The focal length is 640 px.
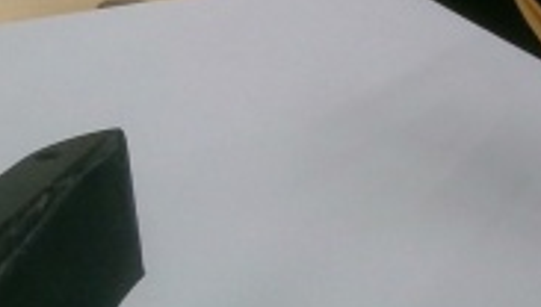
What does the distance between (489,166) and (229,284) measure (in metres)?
0.183

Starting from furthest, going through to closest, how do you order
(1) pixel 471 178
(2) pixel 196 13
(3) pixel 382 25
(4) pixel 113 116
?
(3) pixel 382 25
(2) pixel 196 13
(1) pixel 471 178
(4) pixel 113 116

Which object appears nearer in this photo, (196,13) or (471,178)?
(471,178)

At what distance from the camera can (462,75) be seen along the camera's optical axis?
0.453 meters

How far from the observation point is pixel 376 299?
0.259m

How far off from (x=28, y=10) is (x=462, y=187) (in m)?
0.287

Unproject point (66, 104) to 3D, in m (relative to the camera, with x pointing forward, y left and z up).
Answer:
(0.319, 0.093, 0.023)

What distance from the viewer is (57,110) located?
314 millimetres

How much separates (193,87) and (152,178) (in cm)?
8.3

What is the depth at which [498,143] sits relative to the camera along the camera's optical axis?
0.385 m

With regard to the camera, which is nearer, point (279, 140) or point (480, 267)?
point (480, 267)

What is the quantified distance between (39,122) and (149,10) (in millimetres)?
140

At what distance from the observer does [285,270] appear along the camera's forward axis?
0.860 ft

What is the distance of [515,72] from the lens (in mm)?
479

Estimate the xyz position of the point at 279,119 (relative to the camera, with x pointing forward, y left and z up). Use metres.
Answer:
(0.350, -0.006, 0.019)

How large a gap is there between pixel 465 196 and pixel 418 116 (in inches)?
2.90

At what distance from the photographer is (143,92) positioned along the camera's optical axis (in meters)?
0.342

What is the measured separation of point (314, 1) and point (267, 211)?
257 mm

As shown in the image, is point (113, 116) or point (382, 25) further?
point (382, 25)

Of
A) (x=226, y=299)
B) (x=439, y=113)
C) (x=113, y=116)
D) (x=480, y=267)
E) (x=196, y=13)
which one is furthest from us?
(x=196, y=13)

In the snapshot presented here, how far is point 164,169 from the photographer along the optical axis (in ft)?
0.974

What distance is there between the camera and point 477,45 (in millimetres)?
505

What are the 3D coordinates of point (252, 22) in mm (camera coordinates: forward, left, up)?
(440, 11, 90)
